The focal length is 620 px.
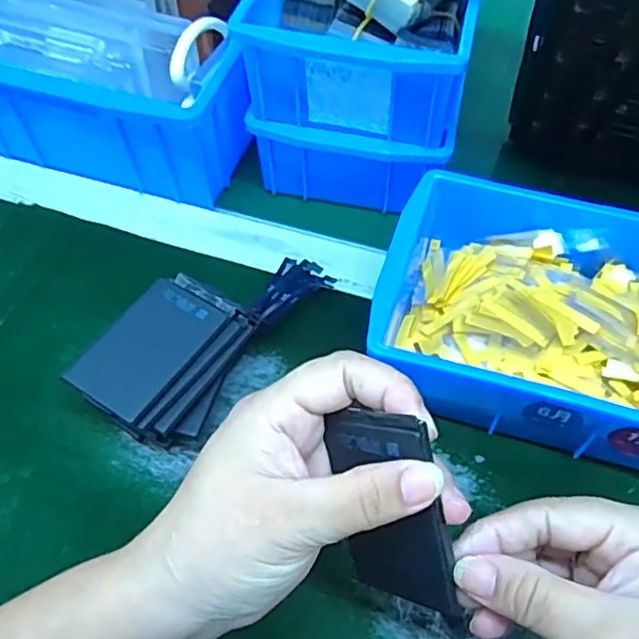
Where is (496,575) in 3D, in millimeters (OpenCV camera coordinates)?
(62, 89, 204)

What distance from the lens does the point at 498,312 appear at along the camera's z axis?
348 mm

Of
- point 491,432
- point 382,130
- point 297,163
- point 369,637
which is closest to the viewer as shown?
point 369,637

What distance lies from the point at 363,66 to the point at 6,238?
260mm

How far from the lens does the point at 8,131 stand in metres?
0.46

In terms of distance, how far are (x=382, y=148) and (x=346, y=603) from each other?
26.6 centimetres

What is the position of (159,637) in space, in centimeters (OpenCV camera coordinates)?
(-5.4, 10.9, 20.2)

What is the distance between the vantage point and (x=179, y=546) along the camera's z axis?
0.648 feet

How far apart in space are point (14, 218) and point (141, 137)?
11.1 centimetres

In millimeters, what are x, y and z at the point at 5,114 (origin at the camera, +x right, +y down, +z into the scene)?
(-215, -138, 451)

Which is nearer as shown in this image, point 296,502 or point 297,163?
point 296,502

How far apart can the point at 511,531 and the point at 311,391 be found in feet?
0.29

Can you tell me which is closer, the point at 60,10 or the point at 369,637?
the point at 369,637

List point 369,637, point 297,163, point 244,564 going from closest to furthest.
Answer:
point 244,564
point 369,637
point 297,163

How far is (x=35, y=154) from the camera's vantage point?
470 millimetres

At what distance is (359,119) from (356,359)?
0.719 feet

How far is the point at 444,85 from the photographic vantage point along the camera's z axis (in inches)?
14.03

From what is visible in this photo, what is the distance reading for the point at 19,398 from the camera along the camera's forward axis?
1.181ft

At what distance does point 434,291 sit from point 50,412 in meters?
0.23

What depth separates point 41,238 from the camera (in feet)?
1.40

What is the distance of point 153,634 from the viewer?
0.20 meters

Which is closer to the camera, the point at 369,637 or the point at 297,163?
the point at 369,637

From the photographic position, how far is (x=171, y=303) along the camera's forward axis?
13.30 inches
